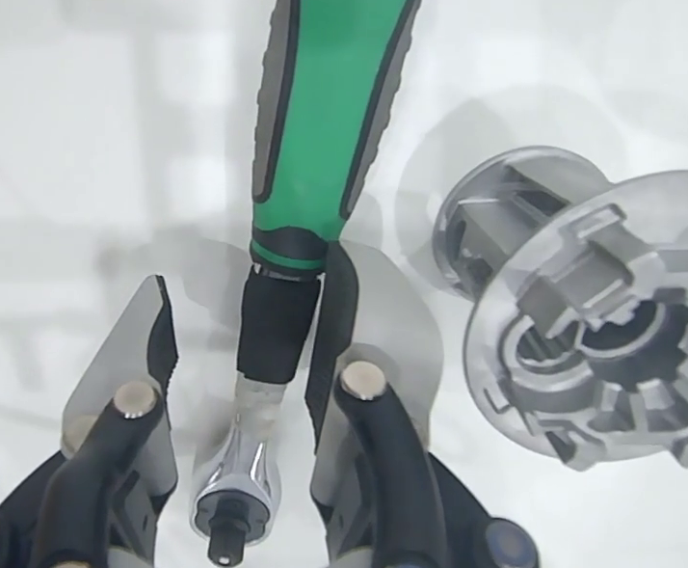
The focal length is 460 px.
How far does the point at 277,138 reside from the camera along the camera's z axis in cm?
10.5

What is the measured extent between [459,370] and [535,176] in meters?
0.074

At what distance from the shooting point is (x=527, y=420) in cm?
9.9

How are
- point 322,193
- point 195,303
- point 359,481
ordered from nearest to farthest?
point 359,481, point 322,193, point 195,303

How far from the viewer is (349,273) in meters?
0.108

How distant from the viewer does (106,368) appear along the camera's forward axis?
0.292ft

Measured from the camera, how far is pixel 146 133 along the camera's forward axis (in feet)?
0.397

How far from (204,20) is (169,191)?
0.048 m

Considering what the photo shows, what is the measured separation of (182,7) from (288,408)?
13.4 cm

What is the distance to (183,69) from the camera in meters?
0.114

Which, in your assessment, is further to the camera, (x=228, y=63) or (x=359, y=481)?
(x=228, y=63)

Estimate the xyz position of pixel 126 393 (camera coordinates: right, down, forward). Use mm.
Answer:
(-41, 22, 82)

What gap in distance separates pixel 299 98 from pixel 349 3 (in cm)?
2.1

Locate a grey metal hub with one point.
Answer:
(631, 319)

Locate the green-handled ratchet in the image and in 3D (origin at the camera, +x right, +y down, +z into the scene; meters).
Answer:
(342, 78), at (-0.001, -0.042, 0.099)

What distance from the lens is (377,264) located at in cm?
11.1

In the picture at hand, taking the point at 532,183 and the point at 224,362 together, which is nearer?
the point at 532,183

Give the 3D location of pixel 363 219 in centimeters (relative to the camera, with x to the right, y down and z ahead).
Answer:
(0.4, -1.6, 13.8)

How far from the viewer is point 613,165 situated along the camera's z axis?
0.439ft
